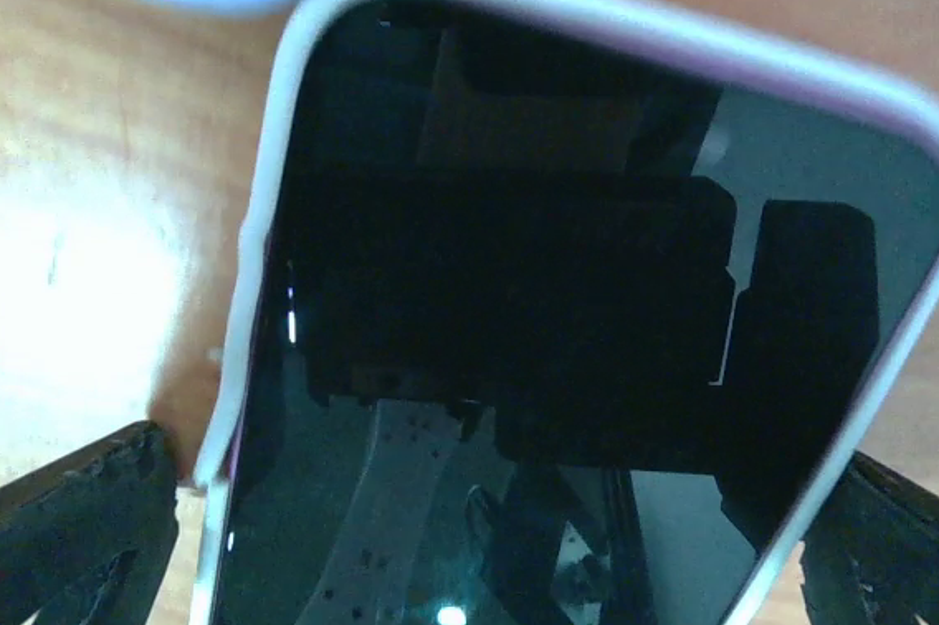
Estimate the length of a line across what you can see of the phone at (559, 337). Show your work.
True span ≈ 8.7 cm
Edge pixels: (241, 275), (880, 401)
Span in pixels = √((880 − 241)² + (401 − 275)²) = 651 px
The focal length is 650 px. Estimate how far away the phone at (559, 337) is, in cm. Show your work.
Depth = focal length × true span / span in pixels = 650 × 8.7 / 651 = 8.7 cm
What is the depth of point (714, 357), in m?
0.09
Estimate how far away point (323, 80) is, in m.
0.07
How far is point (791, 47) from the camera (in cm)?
7.3
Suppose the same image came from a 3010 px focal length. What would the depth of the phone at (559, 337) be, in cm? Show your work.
Depth = focal length × true span / span in pixels = 3010 × 8.7 / 651 = 40.2 cm
